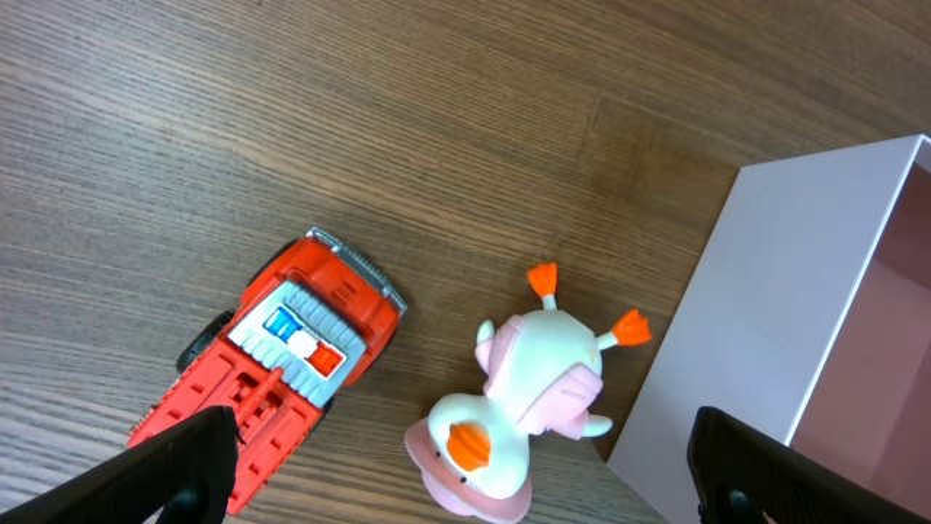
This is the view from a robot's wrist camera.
The pink-and-white duck toy at column 525, row 401 within 300 mm of the fingers' ends? True or false? -> True
How much does the wrist need to advance for the fingertips to be even with the red toy truck at column 284, row 350? Roughly is fine. Reply in plain English. -> The approach depth from the fingertips to the red toy truck at column 284, row 350 is about 60 mm.
Gripper aimed at the red toy truck at column 284, row 350, within 30 mm? True or false? -> False
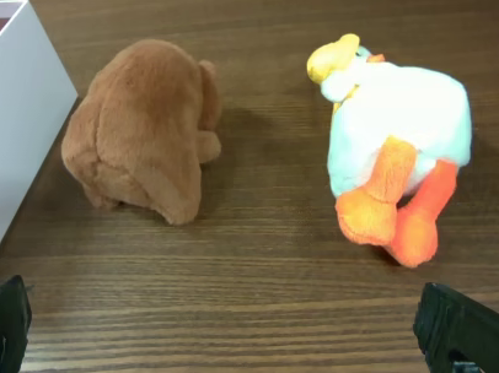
The brown plush at column 148, row 134 within 76 mm of the fingers' ends? True or false? -> False
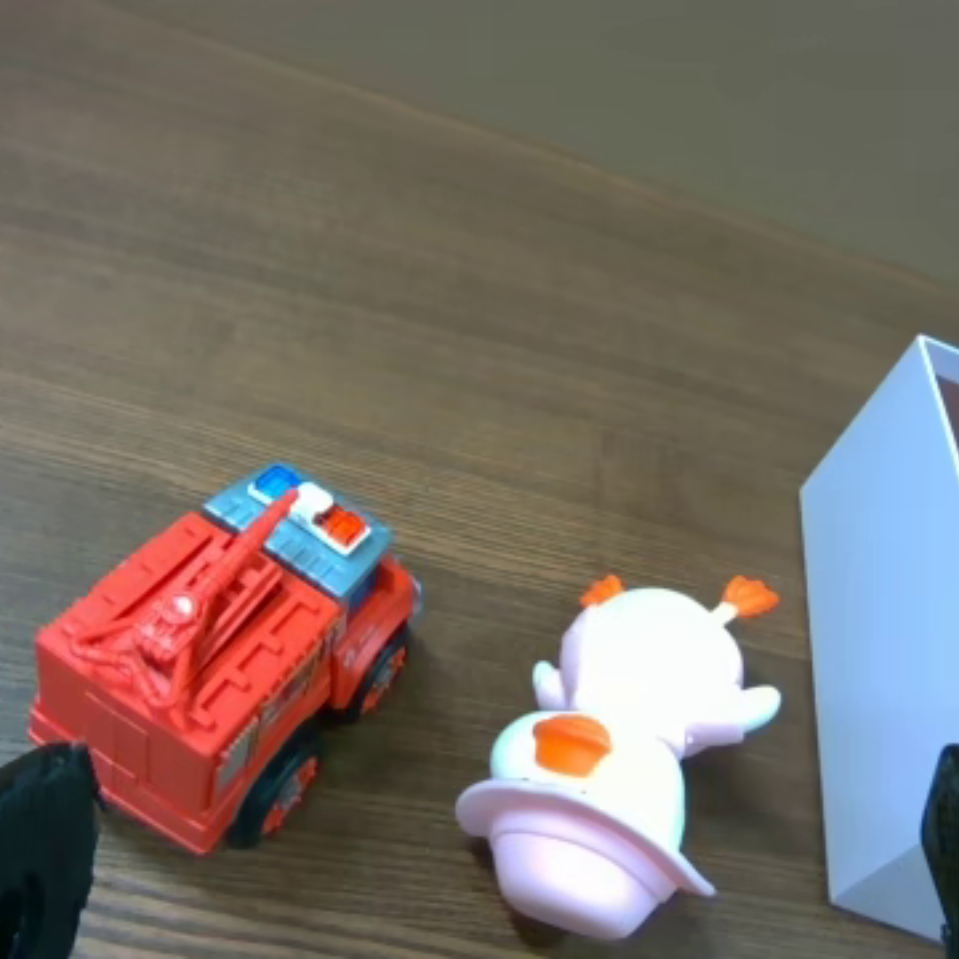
The red toy fire truck at column 222, row 667 within 70 mm of the fingers' ends? True or false? -> False
